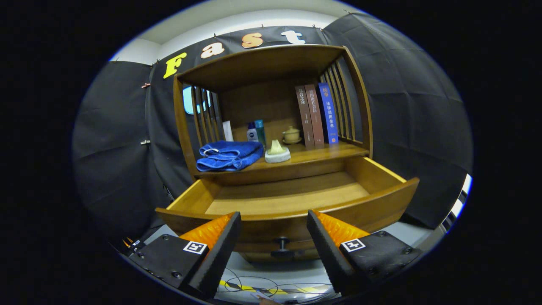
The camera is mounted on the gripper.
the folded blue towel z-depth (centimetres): 39
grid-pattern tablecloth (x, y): No grid-pattern tablecloth in view
